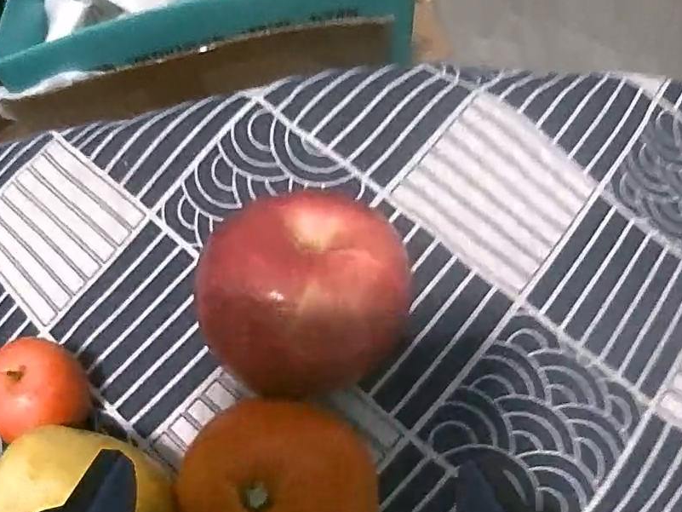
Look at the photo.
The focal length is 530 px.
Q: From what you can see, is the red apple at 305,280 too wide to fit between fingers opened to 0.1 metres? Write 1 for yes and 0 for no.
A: 0
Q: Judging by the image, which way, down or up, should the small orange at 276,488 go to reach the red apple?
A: up
